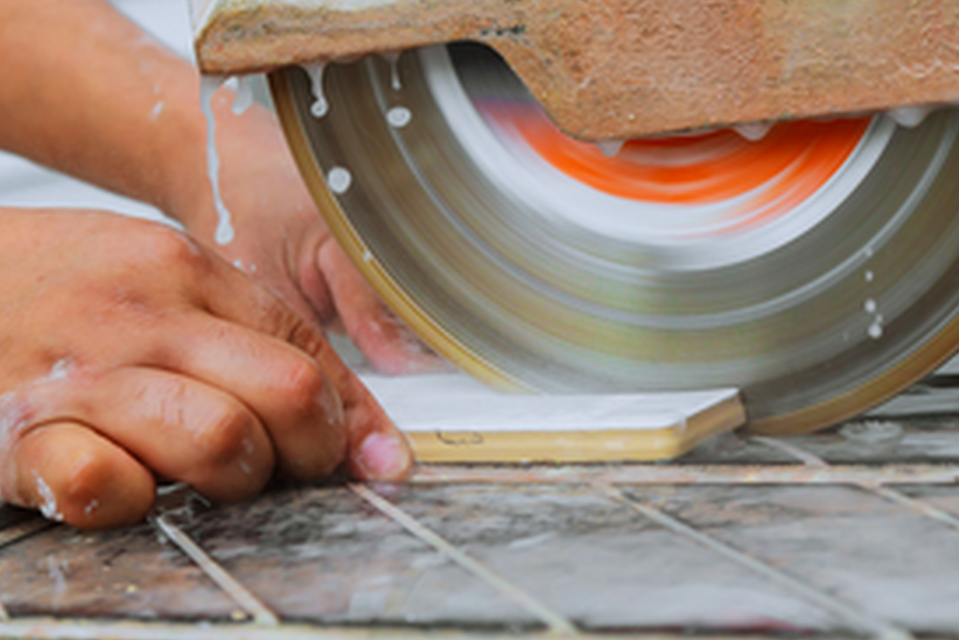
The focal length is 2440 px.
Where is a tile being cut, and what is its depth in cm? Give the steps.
Pixel: (551, 421)
Opposite edges: (390, 414), (740, 424)
Size in pixels = √((740 - 390)² + (424 - 414)²) = 350 px
Physical size ≈ 10.4 cm
Distance = focal length × physical size / size in pixels = 2440 × 10.4 / 350 = 72.5 cm
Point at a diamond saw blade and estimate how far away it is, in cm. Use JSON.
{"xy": [680, 236], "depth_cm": 76.8}
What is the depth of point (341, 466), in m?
0.71
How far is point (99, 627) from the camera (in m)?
0.59
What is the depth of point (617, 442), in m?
0.71
